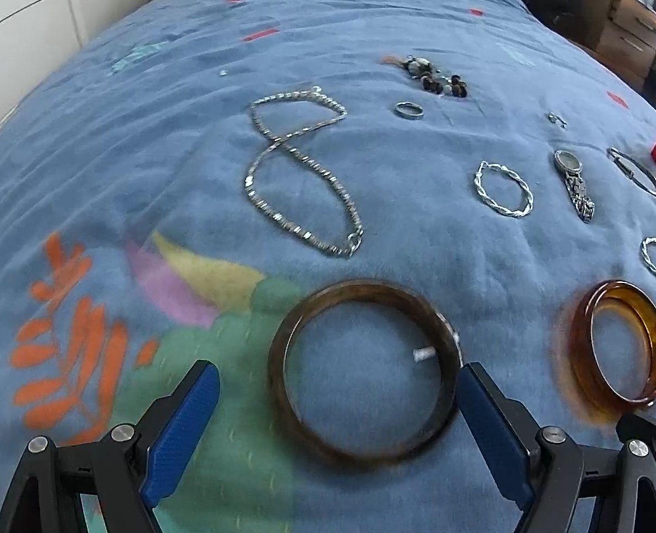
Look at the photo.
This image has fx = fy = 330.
Question: 7.2 centimetres — is the point at (335, 419) closer than that to the camera?
Answer: Nope

Question: 5 centimetres — is the point at (590, 316) closer than that to the camera?
Answer: Nope

Question: 30 centimetres — is the point at (181, 234) closer than that to the camera?
Answer: Yep

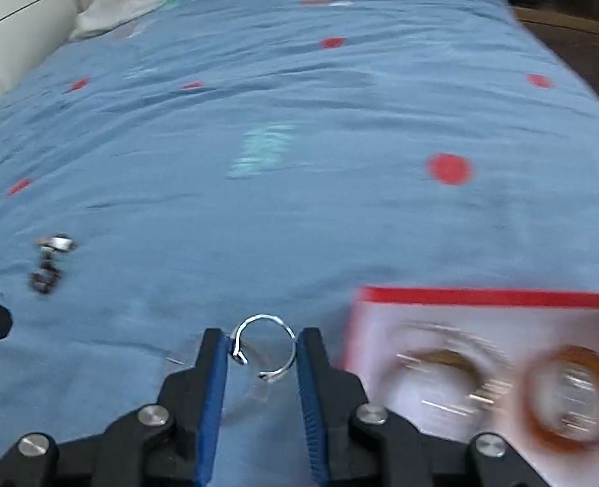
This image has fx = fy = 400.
Question: 13 centimetres — is the point at (48, 418) closer than that to the camera?
Answer: Nope

Question: 50 centimetres — is the point at (218, 32) closer than that to the camera?
Answer: Nope

Question: 20 centimetres — is the point at (105, 158) closer than that to the camera?
Answer: Nope

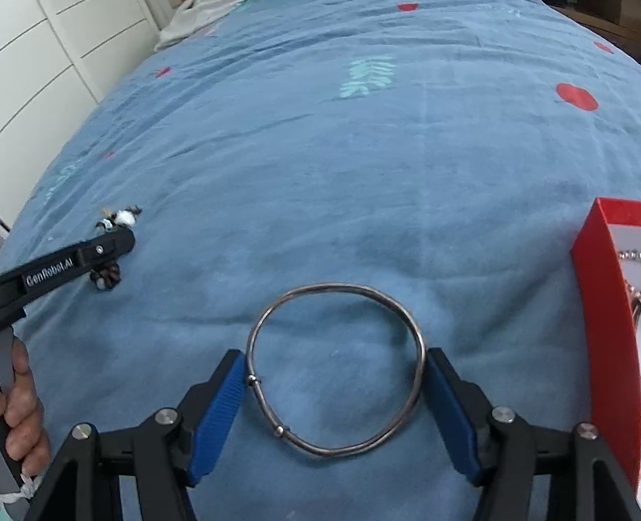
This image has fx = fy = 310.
Question: 40 centimetres — is the point at (381, 227) closer than that to the camera?
Answer: Yep

Question: 20 centimetres — is the point at (232, 122) closer than that to the camera?
Answer: Nope

Question: 7 centimetres — is the point at (91, 241) closer than that to the camera?
Answer: Nope

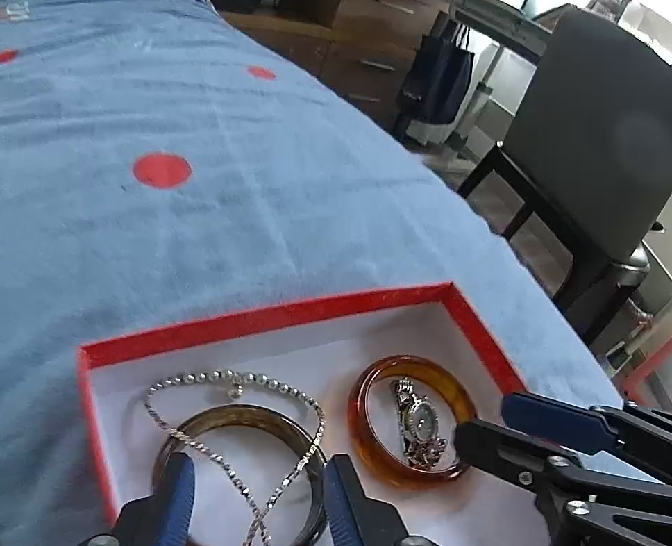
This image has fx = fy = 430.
Question: 66 centimetres — is the point at (192, 126) closer than that to the camera?
Answer: Yep

Question: 200 centimetres — is the point at (287, 34) closer than that to the camera?
Answer: Yep

Question: 8.6 centimetres — is the point at (287, 506) closer than that to the camera?
Answer: Nope

